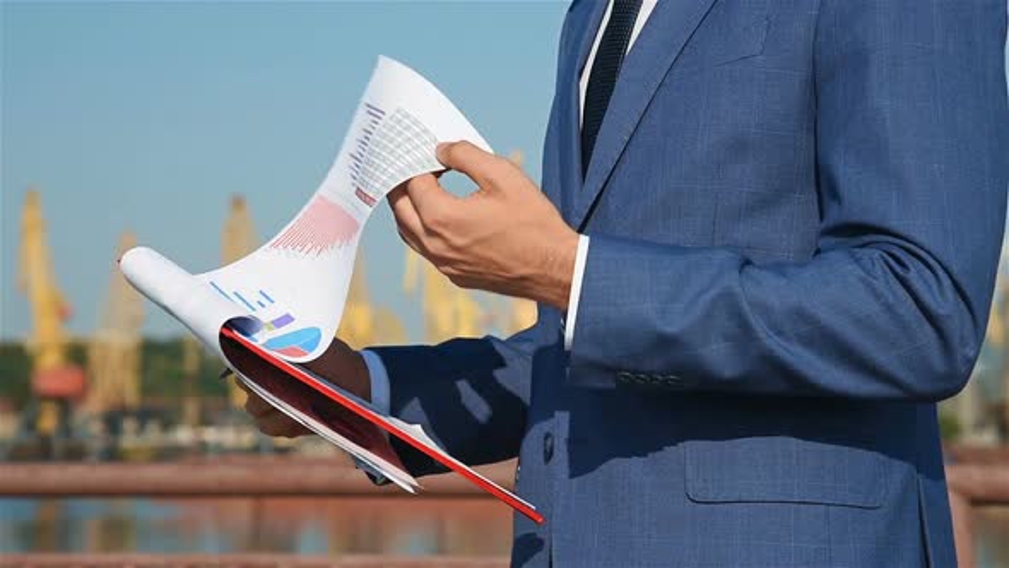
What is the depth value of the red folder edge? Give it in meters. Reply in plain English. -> The red folder edge has a depth from the camera of 1.65 m.
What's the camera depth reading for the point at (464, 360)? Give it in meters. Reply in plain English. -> The depth at the point at (464, 360) is 1.98 m.
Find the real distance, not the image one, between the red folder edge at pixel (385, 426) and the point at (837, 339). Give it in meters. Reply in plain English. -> In the real scene, the red folder edge at pixel (385, 426) and the point at (837, 339) are separated by 0.33 m, point to point.
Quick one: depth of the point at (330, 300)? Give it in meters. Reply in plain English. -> The camera is separated from the point at (330, 300) by 1.71 m.
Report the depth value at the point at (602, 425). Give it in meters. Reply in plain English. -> The depth of the point at (602, 425) is 1.71 m.
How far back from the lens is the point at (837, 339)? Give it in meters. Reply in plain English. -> The distance from the camera to the point at (837, 339) is 1.58 m.
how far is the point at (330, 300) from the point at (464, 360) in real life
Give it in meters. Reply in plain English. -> The 3D distance between the point at (464, 360) and the point at (330, 300) comes to 0.30 m.
